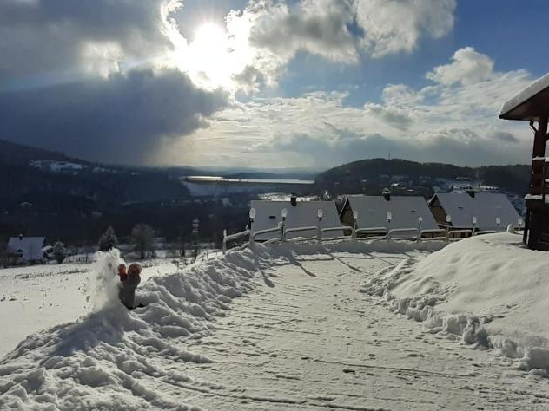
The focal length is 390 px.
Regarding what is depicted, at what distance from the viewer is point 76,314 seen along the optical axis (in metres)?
8.62

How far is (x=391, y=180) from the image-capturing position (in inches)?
2320

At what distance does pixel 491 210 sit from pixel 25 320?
120ft

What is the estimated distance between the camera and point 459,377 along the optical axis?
166 inches

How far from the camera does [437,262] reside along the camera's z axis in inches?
339

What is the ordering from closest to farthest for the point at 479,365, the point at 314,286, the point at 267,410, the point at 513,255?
the point at 267,410 < the point at 479,365 < the point at 513,255 < the point at 314,286

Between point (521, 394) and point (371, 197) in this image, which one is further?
point (371, 197)

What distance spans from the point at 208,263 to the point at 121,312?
386cm

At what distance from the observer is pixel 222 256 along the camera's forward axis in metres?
10.1

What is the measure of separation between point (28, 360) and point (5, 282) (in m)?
29.0

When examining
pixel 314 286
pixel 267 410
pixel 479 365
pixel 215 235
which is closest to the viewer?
pixel 267 410

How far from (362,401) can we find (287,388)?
76 centimetres

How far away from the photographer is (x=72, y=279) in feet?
81.5

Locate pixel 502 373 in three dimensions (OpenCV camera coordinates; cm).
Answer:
(259, 190, 432)

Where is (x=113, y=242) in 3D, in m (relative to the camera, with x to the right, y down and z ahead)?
(-27.53, 6.37, 68.85)

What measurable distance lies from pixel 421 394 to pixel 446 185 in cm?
4757

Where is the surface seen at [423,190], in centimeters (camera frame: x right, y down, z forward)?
(1855, -187, 4778)

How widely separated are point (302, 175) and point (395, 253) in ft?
82.2

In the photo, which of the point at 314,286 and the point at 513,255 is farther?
the point at 314,286

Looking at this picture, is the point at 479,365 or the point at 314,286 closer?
the point at 479,365

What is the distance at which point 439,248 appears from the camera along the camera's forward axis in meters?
15.2

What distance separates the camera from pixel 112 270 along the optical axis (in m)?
5.37

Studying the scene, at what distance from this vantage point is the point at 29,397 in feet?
10.7
